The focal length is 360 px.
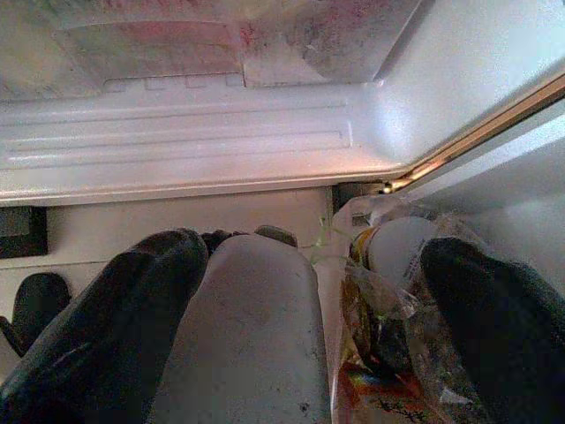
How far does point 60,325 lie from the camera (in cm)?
6.0

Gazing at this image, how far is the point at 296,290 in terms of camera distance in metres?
0.149

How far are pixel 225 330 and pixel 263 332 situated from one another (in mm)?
13

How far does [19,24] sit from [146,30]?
104 millimetres

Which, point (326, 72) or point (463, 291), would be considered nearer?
point (463, 291)

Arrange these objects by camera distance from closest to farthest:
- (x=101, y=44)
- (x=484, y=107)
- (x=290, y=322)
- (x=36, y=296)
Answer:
1. (x=290, y=322)
2. (x=484, y=107)
3. (x=101, y=44)
4. (x=36, y=296)

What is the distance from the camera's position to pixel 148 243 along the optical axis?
0.281 feet

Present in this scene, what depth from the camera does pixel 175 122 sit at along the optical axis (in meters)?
0.443

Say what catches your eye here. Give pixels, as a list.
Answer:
- jar (388, 266)

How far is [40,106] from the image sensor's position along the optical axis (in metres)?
0.436

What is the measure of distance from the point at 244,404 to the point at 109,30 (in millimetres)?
356

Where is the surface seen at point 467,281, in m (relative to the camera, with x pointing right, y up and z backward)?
(0.043, -0.017, -0.082)

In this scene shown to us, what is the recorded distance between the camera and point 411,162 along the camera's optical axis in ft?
1.415

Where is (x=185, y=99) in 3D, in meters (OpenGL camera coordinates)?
(-0.119, 0.136, -0.444)

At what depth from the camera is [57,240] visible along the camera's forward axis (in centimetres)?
53.0

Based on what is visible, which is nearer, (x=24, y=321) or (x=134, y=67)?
(x=134, y=67)

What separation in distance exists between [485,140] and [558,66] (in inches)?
3.17

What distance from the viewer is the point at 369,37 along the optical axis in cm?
37.2
